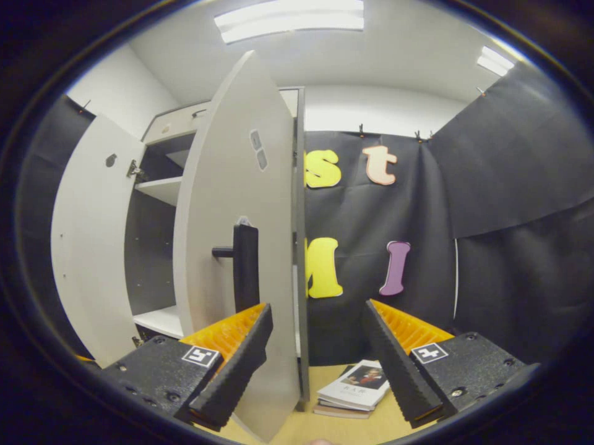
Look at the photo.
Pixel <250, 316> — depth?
~0.124 meters
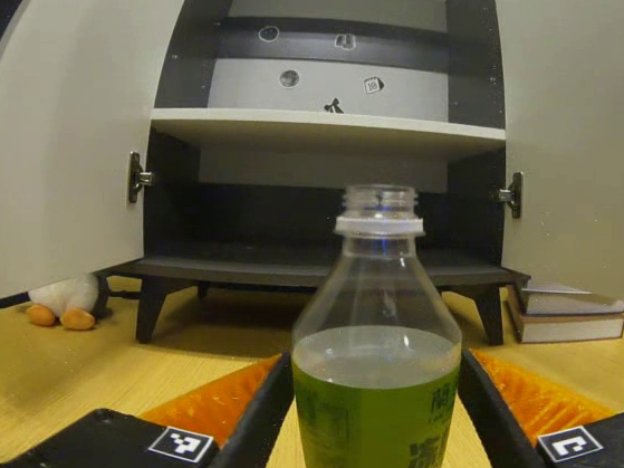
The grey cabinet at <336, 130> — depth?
~0.405 meters
